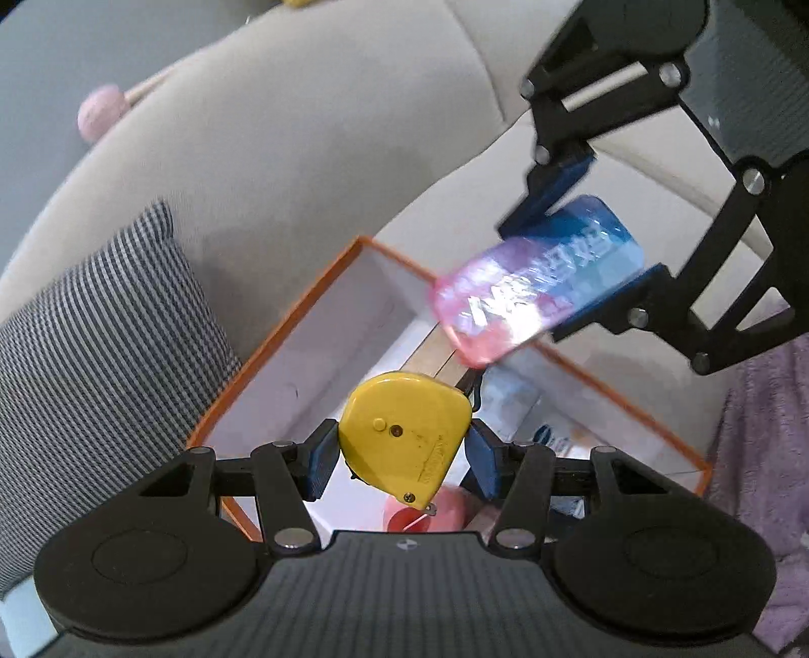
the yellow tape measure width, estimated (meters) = 0.043
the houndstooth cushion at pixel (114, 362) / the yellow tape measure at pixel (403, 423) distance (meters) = 0.285
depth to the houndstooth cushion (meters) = 0.258
